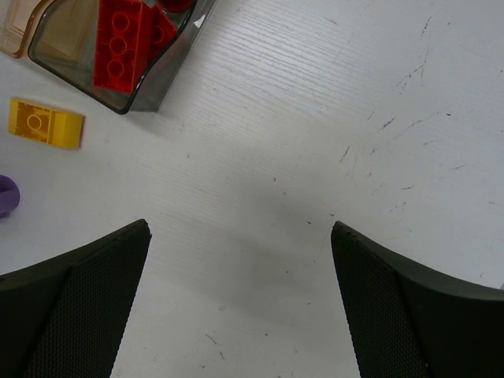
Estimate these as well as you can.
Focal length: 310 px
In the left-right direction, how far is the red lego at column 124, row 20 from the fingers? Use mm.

My estimate is 86 mm to the left.

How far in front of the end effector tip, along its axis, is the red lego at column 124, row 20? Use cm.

Roughly 15.1 cm.

